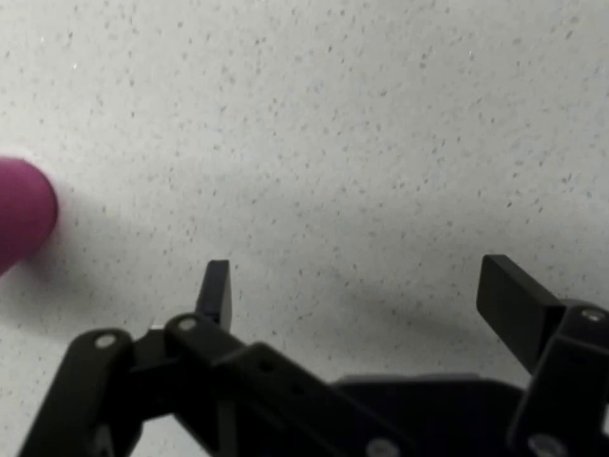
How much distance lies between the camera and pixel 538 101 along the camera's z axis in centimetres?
25.0

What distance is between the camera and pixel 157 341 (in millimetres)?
114

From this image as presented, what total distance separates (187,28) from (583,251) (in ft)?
0.82

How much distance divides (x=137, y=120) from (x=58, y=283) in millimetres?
122

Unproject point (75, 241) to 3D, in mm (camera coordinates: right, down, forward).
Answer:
(-145, 8, 282)

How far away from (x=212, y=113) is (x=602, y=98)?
203mm

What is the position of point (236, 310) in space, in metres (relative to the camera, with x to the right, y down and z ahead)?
(-0.043, 0.052, 0.292)

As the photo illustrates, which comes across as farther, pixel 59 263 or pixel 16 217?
pixel 59 263

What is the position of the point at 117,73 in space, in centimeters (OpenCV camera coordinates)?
(-10.4, -8.6, 25.0)

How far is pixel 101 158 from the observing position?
26.5cm

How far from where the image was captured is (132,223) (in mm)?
277

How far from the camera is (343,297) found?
0.943ft

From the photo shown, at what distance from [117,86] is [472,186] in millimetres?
206

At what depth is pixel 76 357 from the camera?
0.321ft

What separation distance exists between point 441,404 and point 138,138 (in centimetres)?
22.7

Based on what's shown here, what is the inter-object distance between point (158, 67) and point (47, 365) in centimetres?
21.7

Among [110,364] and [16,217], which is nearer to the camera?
[110,364]

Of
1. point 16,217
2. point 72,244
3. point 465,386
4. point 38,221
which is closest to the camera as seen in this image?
point 465,386

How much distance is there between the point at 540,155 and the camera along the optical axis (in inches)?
10.16

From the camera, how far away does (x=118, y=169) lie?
0.27m

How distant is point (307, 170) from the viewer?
264 millimetres

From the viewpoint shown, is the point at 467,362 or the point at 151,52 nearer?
the point at 151,52

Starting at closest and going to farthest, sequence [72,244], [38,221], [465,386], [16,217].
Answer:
[465,386] → [16,217] → [38,221] → [72,244]
